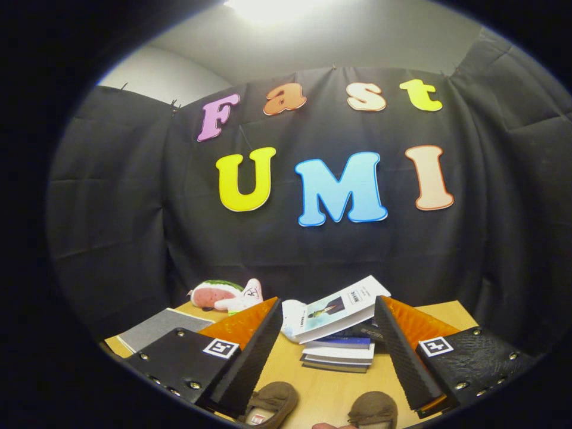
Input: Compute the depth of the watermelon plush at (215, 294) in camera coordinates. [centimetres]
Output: 71.3 centimetres or so.
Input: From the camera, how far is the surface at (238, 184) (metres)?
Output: Somewhere near 0.958 metres.
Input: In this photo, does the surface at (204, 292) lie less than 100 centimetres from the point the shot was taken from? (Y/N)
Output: Y.
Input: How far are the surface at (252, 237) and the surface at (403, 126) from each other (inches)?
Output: approx 36.4 inches
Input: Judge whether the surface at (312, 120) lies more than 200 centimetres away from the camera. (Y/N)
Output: N.
